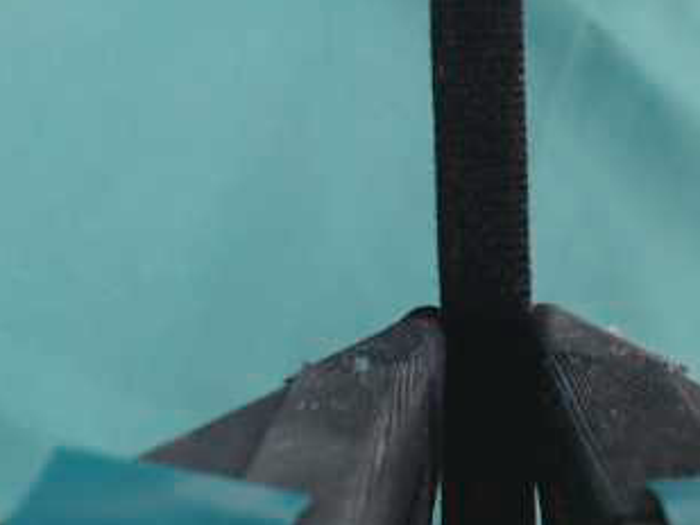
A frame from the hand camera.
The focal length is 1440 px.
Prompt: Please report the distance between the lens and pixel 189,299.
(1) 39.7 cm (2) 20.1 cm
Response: 1

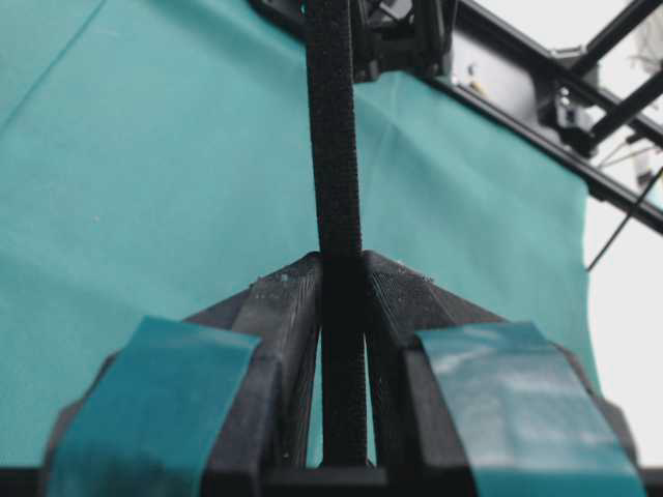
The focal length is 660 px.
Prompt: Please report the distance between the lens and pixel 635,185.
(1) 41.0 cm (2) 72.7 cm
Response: 2

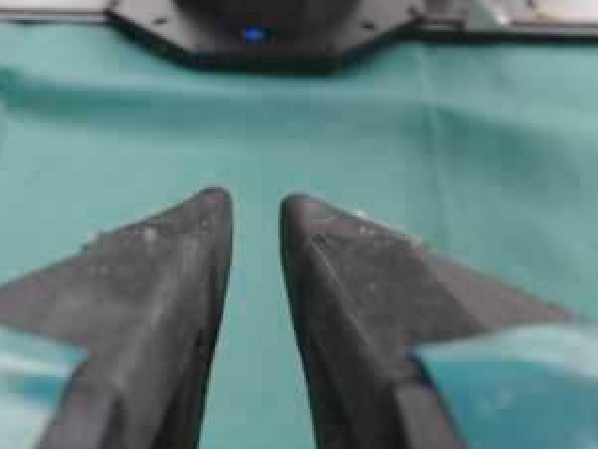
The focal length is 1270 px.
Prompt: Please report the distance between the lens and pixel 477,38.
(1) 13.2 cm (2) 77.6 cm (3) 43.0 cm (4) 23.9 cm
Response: 2

